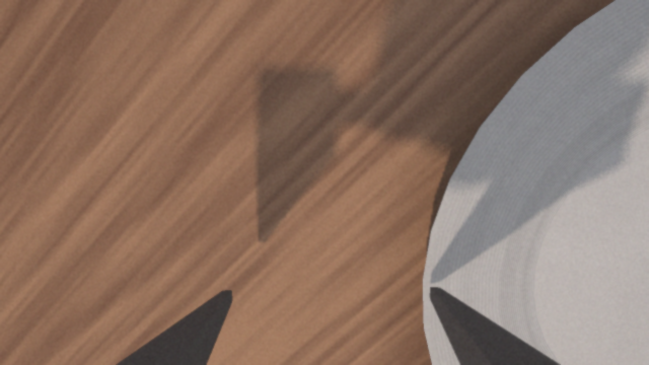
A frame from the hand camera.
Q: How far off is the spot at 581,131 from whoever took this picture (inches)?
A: Approximately 4.3 inches
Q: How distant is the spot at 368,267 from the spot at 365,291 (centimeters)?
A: Approximately 1.3 centimeters
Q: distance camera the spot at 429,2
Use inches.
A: Approximately 4.4 inches
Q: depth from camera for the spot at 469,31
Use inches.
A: Approximately 4.5 inches
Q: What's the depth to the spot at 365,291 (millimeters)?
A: Approximately 137 millimeters
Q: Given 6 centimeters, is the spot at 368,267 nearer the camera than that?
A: No
